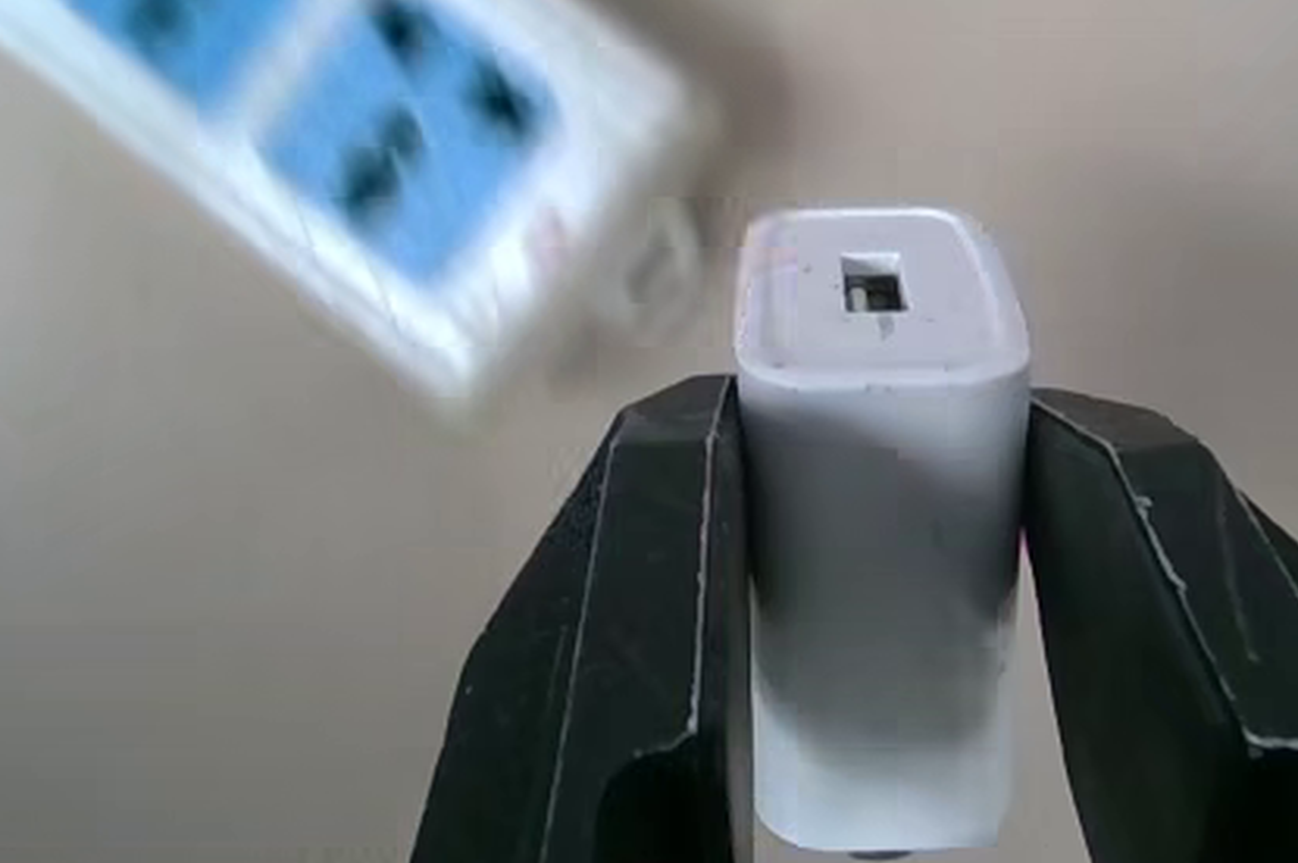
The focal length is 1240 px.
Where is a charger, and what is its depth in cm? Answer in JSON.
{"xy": [883, 351], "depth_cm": 9.0}
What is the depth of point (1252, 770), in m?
0.06
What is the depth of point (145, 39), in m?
0.18
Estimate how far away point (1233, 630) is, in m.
0.07
